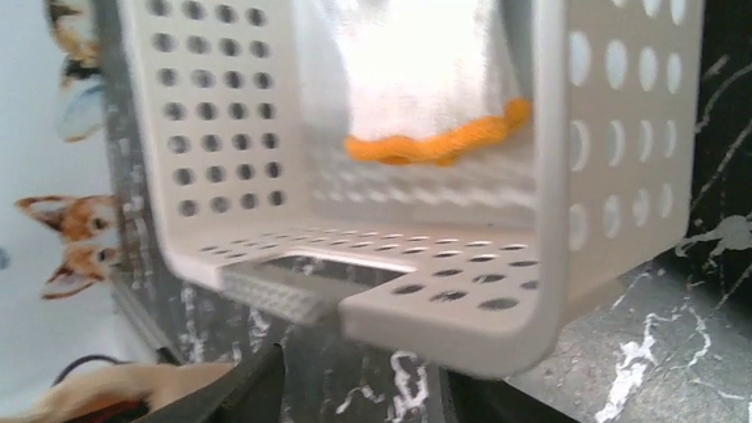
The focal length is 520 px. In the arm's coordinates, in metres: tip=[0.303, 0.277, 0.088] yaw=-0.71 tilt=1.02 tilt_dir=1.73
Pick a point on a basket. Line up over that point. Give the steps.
Basket: pixel (498, 244)
Going straight down, the gripper lands at: (519, 306)
Error right in the picture: about 0.003 m
Error up in the picture: about 0.027 m
Picture right, in the arm's axes = (cos(yaw), sin(yaw)) = (cos(-0.71), sin(-0.71)) = (0.758, -0.652)
Picture up, in the arm's axes = (-sin(yaw), cos(yaw)) = (0.652, 0.758)
Move = error right * picture right + error up * picture up = 0.003 * (0.758, -0.652) + 0.027 * (0.652, 0.758) = (0.020, 0.019) m
Target = tip + move = (0.303, 0.277) + (0.020, 0.019) = (0.323, 0.296) m
Distance to move = sqrt(0.020^2 + 0.019^2) = 0.028 m
Lined up before moving (within 0.02 m)? 0.028 >= 0.02, so no
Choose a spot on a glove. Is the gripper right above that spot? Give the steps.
Glove: pixel (419, 37)
Going straight down, the gripper lands at: (519, 306)
Error right in the picture: about -0.025 m
Error up in the picture: about 0.093 m
Picture right, in the arm's axes = (cos(yaw), sin(yaw)) = (cos(-0.71), sin(-0.71)) = (0.758, -0.652)
Picture up, in the arm's axes = (-sin(yaw), cos(yaw)) = (0.652, 0.758)
Move = error right * picture right + error up * picture up = -0.025 * (0.758, -0.652) + 0.093 * (0.652, 0.758) = (0.042, 0.087) m
Target = tip + move = (0.303, 0.277) + (0.042, 0.087) = (0.345, 0.364) m
Distance to move = sqrt(0.042^2 + 0.087^2) = 0.097 m
Lined up (within 0.02 m)? 0.097 >= 0.02, so no
